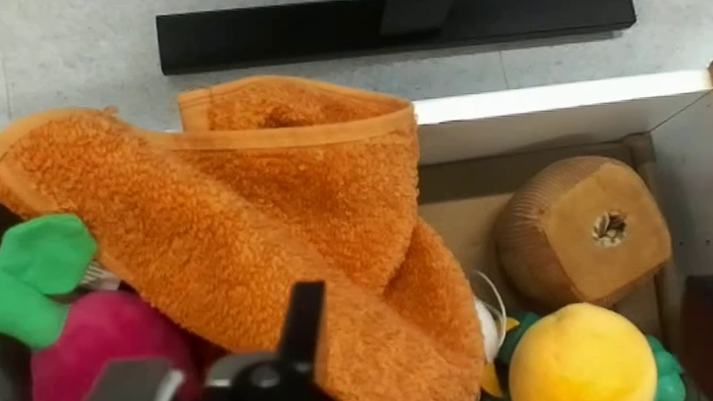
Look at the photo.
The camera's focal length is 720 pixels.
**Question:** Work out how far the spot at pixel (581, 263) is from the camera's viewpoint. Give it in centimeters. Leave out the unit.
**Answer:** 32.5

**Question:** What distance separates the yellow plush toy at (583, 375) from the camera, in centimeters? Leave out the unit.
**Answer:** 29.9

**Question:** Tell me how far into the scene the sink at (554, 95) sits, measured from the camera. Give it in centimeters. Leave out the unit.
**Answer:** 32.6

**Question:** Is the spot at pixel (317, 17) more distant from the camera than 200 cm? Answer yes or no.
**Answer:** no

